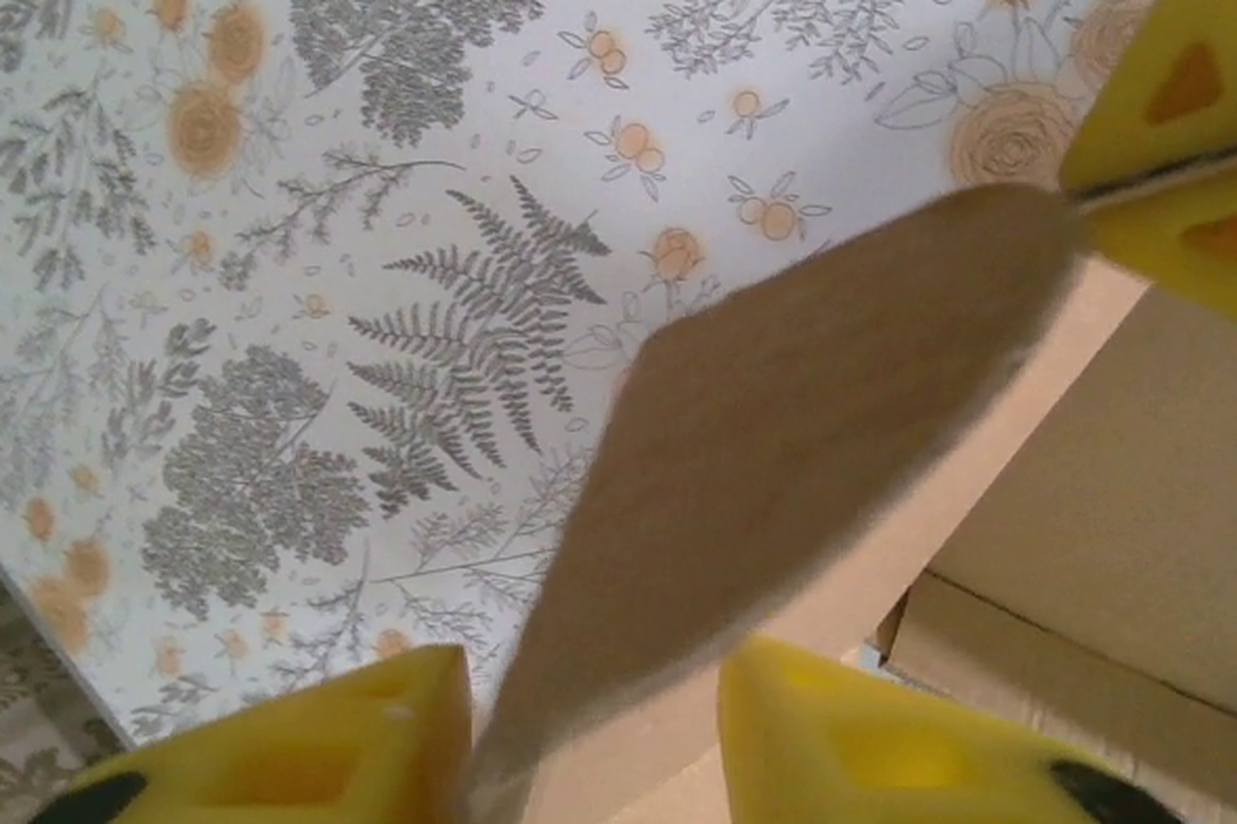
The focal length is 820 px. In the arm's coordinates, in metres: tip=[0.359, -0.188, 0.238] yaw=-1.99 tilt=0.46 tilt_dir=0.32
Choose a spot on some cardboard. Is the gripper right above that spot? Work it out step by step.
Cardboard: pixel (1078, 613)
Going straight down, the gripper lands at: (780, 407)
Offset right in the picture ~ 0.100 m
Offset up in the picture ~ -0.066 m
Picture right, in the arm's axes = (cos(yaw), sin(yaw)) = (cos(-1.99), sin(-1.99)) = (-0.407, -0.913)
Picture up, in the arm's axes = (-sin(yaw), cos(yaw)) = (0.913, -0.407)
Move = offset right * picture right + offset up * picture up = 0.100 * (-0.407, -0.913) + (-0.066) * (0.913, -0.407) = (-0.101, -0.064) m
Target = tip + move = (0.359, -0.188) + (-0.101, -0.064) = (0.258, -0.252) m
Distance to move = sqrt((-0.101)**2 + (-0.064)**2) = 0.120 m
Lined up (within 0.02 m)? 0.120 >= 0.02, so no
